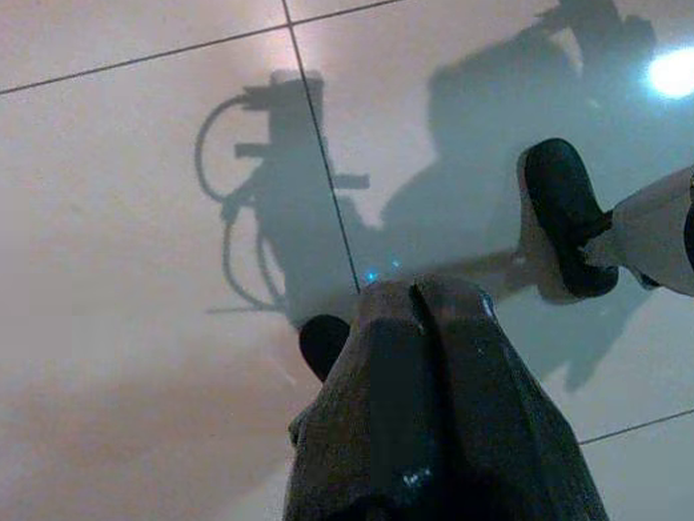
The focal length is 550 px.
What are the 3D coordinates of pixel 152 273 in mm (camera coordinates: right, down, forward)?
(-219, 15, 623)

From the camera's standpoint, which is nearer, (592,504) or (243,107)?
(592,504)

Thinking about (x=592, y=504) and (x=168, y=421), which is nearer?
(x=592, y=504)

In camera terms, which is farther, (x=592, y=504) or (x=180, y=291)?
(x=180, y=291)

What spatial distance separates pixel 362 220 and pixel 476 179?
0.462ft

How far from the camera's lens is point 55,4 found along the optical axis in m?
0.588

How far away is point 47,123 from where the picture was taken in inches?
23.66

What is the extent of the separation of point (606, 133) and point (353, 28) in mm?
321

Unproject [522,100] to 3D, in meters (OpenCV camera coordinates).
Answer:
(0.205, -0.186, 0.612)

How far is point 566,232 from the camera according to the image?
1.973ft

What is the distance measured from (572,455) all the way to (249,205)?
0.575 metres

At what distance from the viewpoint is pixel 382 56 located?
23.71 inches

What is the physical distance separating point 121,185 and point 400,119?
32.0 cm

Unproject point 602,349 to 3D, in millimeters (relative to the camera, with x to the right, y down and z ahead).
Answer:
(316, 110, 648)

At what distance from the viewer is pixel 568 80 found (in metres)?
0.612

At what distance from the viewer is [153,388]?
0.638m

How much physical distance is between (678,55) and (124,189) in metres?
0.662

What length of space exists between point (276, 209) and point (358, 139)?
0.123m

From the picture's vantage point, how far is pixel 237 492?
65.3 cm

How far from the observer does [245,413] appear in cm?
64.3

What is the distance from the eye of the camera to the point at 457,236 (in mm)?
630
